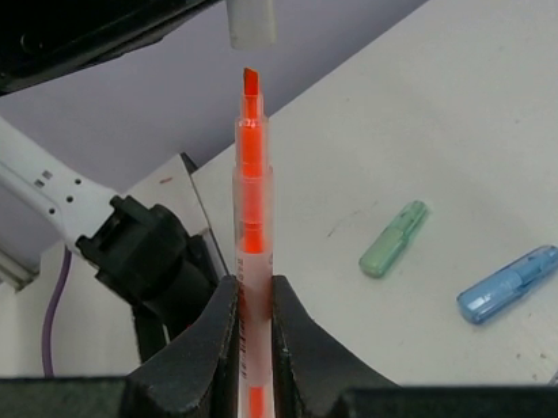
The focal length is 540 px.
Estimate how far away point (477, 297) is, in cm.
40.1
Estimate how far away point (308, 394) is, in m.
0.072
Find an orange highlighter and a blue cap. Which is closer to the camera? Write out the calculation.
Orange highlighter: at (253, 174), depth ≈ 12.9 cm
Blue cap: at (497, 292), depth ≈ 39.7 cm
Depths: 12.9 < 39.7
Answer: orange highlighter
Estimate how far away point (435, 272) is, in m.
0.451
